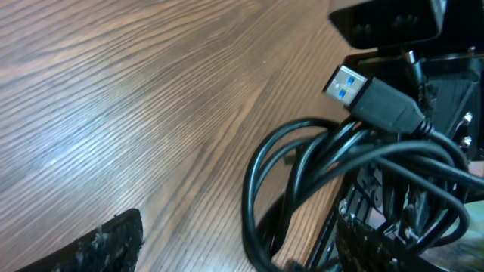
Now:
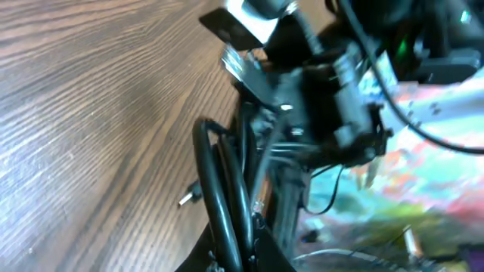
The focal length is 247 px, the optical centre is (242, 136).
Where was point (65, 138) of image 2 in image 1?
[163, 127]
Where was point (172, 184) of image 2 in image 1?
[241, 170]
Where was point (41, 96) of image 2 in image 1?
[148, 95]
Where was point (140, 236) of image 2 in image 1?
[213, 208]
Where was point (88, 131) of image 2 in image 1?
[178, 121]
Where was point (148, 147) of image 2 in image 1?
[223, 136]
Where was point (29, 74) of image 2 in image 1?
[142, 78]
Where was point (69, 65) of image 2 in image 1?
[168, 69]
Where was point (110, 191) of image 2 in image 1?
[192, 170]
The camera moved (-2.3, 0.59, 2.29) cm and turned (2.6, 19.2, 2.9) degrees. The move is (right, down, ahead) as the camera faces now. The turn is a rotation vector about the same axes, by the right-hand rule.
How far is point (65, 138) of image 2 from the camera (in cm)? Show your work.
Same point in image 1: (163, 127)
Lens distortion: small
With the camera's turn undone = (163, 127) rotated by (-2.6, -19.2, -2.9) degrees = (56, 145)
Shift in x = 56 − 65 = -9 px, too small to triangulate
Depth ≈ 19.6 cm
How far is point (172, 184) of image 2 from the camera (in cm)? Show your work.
Same point in image 1: (241, 170)
Lens distortion: small
With the camera's turn undone = (241, 170) rotated by (-2.6, -19.2, -2.9) degrees = (157, 186)
Shift in x = 157 − 172 = -15 px
Pixels from centre = 157 − 242 = -85 px
Depth = (focal length × move right − pixels from centre × move ahead) ÷ shift = (247 × (-2.3) − (-85) × 2.29) ÷ (-15) = (-568.1 − (-194.65)) ÷ (-15) = -373.45 ÷ (-15) = 24.9 cm
